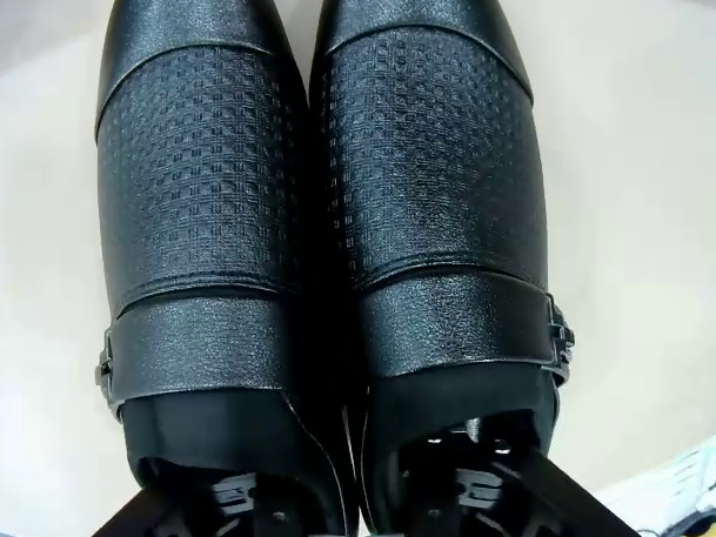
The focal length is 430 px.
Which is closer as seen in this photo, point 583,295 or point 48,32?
point 48,32

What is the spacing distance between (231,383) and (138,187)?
59mm

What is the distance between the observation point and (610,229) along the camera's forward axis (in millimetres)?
189

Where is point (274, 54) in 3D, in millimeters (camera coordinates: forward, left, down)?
(115, 25, -64)

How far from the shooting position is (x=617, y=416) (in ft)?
0.740

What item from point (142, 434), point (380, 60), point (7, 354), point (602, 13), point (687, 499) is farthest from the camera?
point (687, 499)

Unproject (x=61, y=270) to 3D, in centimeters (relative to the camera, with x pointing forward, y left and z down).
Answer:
(17.0, 14.2, 0.1)

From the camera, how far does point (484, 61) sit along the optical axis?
0.116 m

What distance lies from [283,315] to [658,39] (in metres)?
0.230

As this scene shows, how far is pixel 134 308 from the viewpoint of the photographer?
0.327 feet

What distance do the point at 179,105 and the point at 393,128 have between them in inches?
2.34

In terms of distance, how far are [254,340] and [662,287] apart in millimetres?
226

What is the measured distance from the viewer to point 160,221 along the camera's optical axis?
10.3 centimetres

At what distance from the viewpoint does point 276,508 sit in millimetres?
83

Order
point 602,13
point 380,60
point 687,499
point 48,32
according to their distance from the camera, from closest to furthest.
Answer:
1. point 380,60
2. point 48,32
3. point 602,13
4. point 687,499

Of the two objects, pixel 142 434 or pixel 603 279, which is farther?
pixel 603 279

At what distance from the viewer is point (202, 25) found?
0.107m

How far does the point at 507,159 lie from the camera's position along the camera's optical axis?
0.381 ft

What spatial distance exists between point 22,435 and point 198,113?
0.787 feet

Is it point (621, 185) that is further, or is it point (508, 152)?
point (621, 185)

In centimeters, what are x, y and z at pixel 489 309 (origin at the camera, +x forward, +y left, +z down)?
(10.1, -3.2, 1.0)

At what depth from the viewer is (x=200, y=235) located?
10.1 cm

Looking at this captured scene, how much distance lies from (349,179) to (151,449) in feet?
0.284
